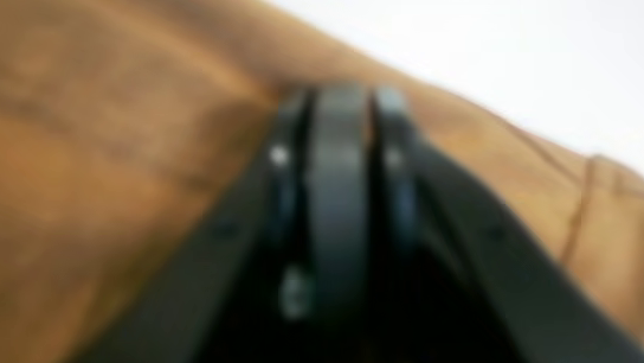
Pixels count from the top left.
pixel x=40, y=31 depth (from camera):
4.8 inches
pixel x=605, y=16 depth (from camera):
6.4 inches
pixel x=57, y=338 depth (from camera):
4.5 inches
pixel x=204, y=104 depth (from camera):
5.0 inches
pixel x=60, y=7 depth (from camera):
4.9 inches
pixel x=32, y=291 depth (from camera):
4.6 inches
